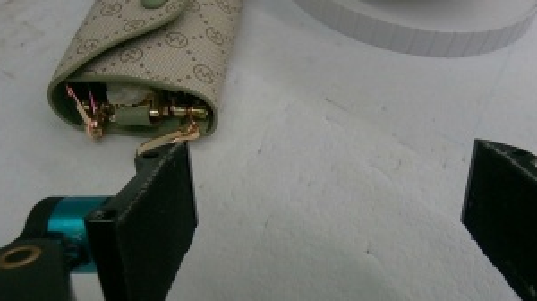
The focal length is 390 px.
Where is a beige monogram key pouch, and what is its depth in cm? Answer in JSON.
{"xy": [138, 76], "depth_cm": 13.8}
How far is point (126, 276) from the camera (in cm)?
6.9
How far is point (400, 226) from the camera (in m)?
0.145
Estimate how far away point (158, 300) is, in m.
0.081
